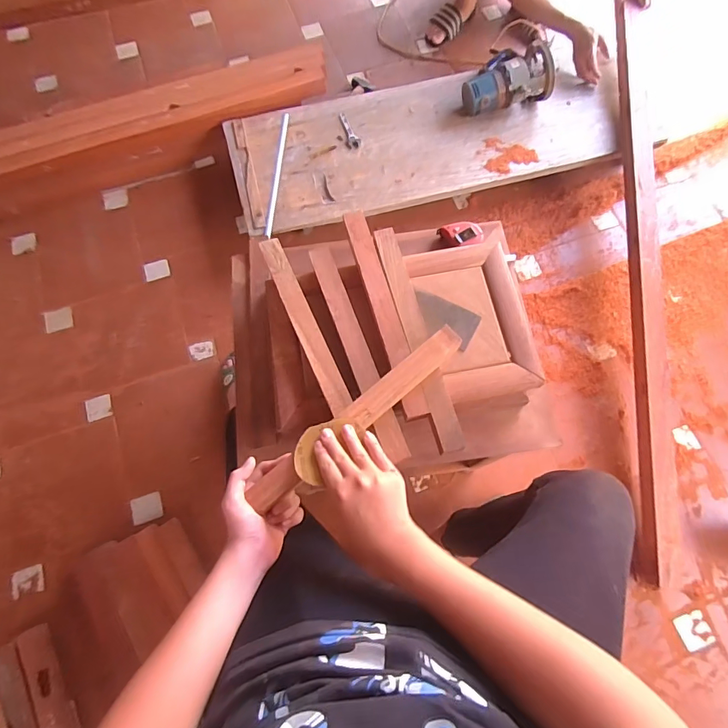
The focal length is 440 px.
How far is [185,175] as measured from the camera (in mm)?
1477

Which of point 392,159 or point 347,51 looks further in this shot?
point 347,51

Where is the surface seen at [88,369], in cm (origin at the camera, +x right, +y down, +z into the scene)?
(-75.0, 1.4, 118.4)

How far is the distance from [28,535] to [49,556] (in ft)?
0.249

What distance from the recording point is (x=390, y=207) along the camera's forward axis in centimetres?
122.8

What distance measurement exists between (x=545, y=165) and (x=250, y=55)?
118.5 centimetres

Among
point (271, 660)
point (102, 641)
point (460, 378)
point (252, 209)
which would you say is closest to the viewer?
point (271, 660)

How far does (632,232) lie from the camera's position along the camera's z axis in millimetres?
1199

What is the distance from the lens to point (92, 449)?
3.754 feet

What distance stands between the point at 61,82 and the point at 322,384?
1980 millimetres

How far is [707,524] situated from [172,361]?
4.881ft

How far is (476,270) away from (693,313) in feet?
3.131

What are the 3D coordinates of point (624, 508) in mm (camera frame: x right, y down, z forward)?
(352, 196, 588)

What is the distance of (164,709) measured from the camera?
36.5 cm

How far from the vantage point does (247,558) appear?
18.65 inches

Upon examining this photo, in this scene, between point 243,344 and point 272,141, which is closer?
point 243,344

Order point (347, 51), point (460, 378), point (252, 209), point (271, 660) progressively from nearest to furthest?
point (271, 660), point (460, 378), point (252, 209), point (347, 51)

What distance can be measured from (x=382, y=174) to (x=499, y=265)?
0.763 m

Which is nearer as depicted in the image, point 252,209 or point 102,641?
point 102,641

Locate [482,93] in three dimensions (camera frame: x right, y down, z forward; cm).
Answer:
(34.9, -79.6, 128.0)

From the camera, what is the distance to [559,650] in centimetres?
35.5

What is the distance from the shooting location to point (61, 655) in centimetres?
94.6

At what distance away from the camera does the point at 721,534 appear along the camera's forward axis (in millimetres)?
1045
